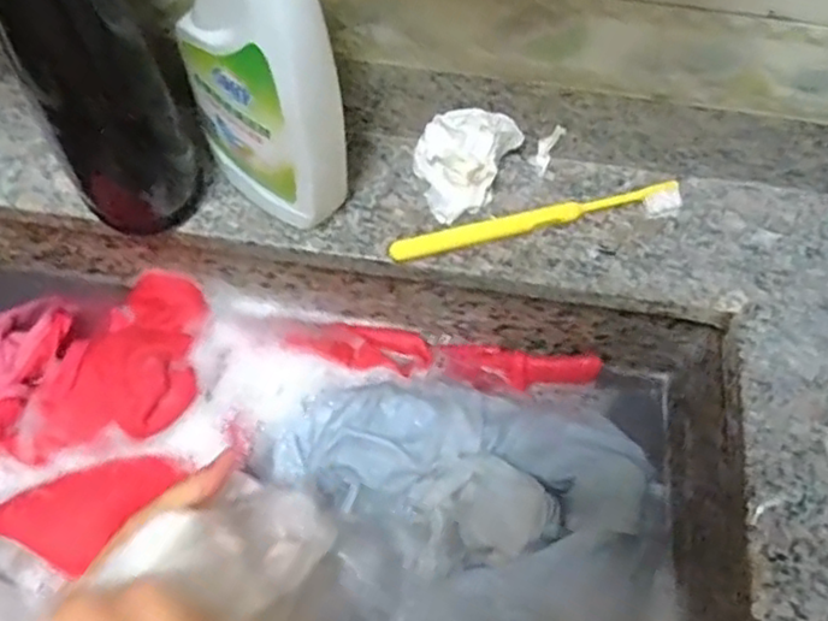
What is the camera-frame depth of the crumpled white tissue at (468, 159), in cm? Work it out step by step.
Opposite edges: (449, 111), (449, 225)
Actual span across the view ≈ 6.7 cm
Span in the image = 225 - 111 = 114 px
Focal length ≈ 780 px
Distance from the camera = focal length × actual span / span in the image = 780 × 6.7 / 114 = 45.8 cm
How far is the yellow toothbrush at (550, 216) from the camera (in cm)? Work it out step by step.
Opposite edges: (388, 253), (678, 188)
Actual span across the view ≈ 17.5 cm
Span in the image = √((678 - 388)² + (253 - 188)²) = 297 px
Distance from the camera = focal length × actual span / span in the image = 780 × 17.5 / 297 = 46.0 cm
